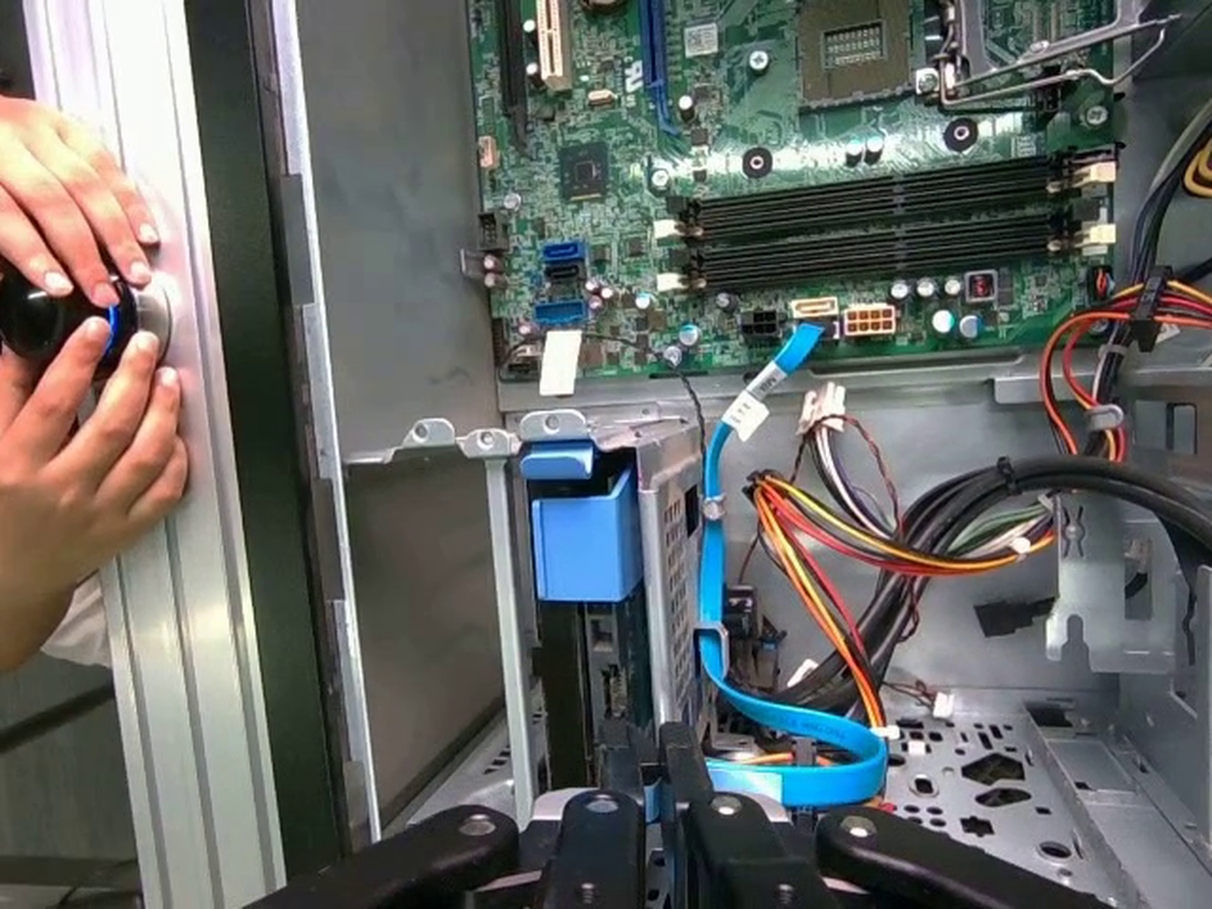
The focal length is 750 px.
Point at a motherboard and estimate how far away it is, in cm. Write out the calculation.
Pixel: (712, 175)
Edge pixels: (482, 190), (1113, 181)
Span in the image = sqrt((1113 - 482)^2 + (190 - 181)^2) = 631 px
Real span: about 24.1 cm
Depth = focal length * real span / span in the image = 750 * 24.1 / 631 = 28.6 cm
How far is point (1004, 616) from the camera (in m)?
0.30
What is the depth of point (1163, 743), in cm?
24.9
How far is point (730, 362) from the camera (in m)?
0.31
